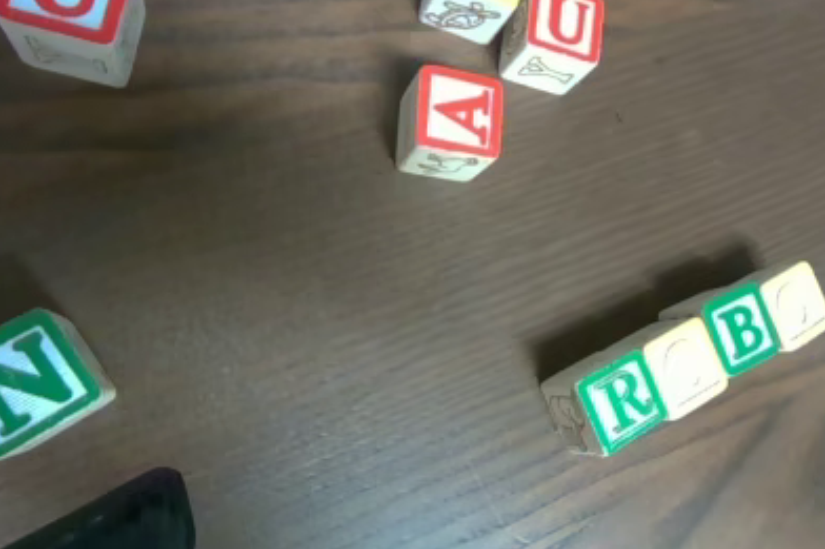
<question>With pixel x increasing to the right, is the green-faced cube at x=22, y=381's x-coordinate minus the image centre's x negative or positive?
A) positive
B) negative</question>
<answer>B</answer>
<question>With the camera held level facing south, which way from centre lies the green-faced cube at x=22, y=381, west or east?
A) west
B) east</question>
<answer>B</answer>
